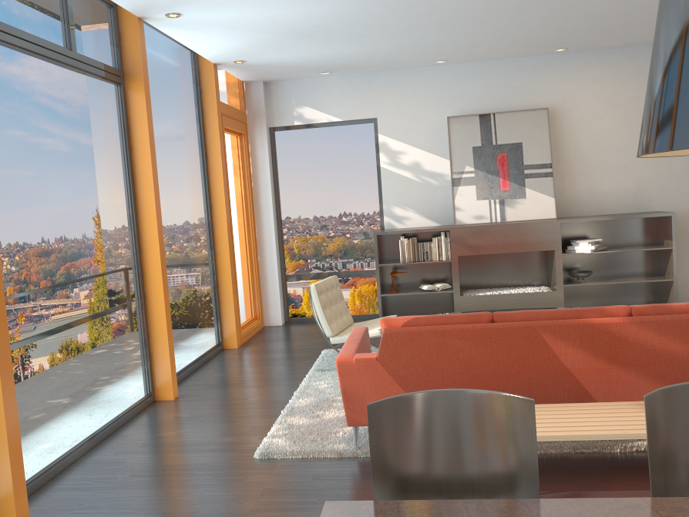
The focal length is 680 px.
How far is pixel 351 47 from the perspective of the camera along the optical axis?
713 centimetres

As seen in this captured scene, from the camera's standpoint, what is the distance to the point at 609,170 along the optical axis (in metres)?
8.38

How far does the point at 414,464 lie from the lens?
2051 mm

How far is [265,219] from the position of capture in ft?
28.9

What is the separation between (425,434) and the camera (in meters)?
2.07

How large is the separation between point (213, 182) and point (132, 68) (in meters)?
2.15

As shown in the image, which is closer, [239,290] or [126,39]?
[126,39]

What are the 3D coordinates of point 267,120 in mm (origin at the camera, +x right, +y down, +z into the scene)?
(-996, -1773, 8767)

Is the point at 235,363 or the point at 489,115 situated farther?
the point at 489,115

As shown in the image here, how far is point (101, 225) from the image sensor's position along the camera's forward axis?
5041mm

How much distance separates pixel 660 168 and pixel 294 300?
4839 mm

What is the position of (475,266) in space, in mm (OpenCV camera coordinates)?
(1537, 90, 8018)

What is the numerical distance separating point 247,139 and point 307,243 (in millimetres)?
1537

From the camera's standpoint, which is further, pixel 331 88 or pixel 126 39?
pixel 331 88

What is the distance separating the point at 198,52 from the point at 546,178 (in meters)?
4.26

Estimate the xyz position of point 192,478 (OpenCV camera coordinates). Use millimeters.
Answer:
(-894, 1294, 4003)

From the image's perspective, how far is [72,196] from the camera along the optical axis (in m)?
4.65

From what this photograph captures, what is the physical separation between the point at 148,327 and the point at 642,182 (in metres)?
6.08

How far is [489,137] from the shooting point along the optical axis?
27.3 feet

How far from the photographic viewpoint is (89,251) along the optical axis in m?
4.84

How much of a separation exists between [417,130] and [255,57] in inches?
92.9

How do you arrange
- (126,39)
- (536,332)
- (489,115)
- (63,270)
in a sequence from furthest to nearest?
(489,115)
(126,39)
(63,270)
(536,332)

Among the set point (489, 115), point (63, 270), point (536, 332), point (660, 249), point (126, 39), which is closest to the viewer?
point (536, 332)
